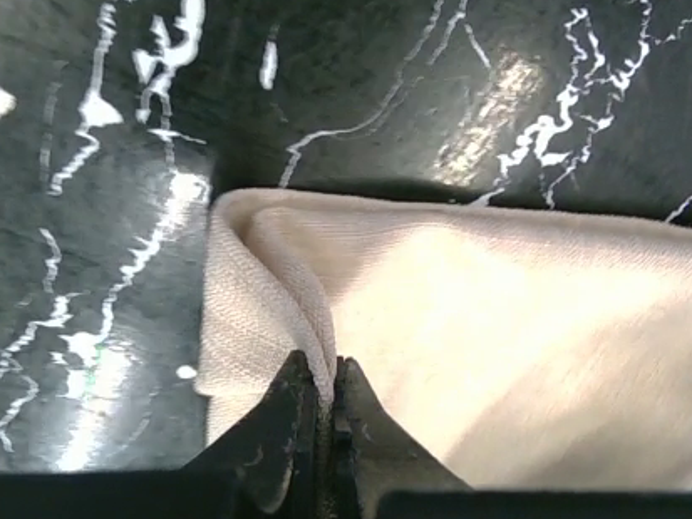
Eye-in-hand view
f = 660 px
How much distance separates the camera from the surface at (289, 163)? Maybe 16.2 cm.
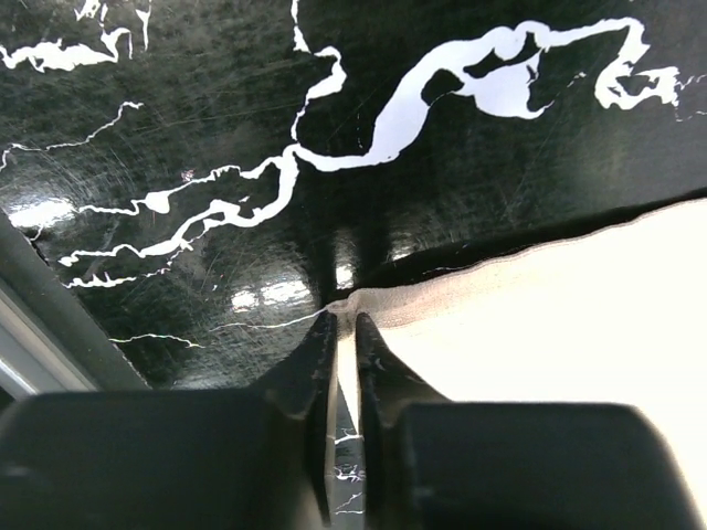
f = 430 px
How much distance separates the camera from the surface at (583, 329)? Maybe 15.1 cm.
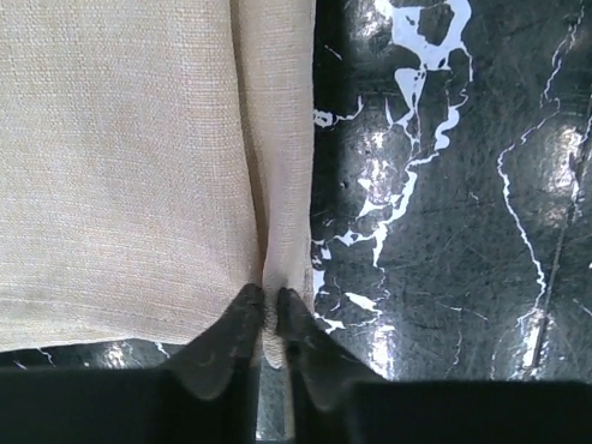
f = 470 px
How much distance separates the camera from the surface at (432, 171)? Maybe 15.3 cm.
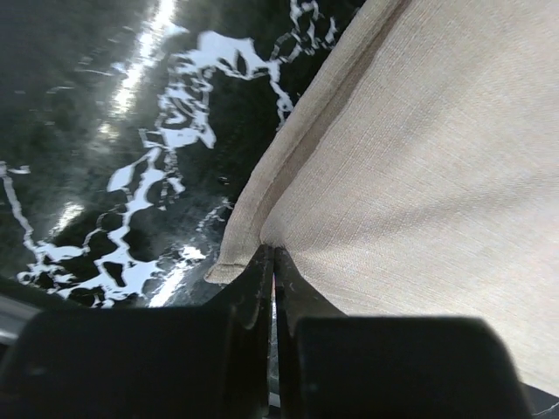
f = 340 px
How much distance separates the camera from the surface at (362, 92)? Maybe 13.1 cm.
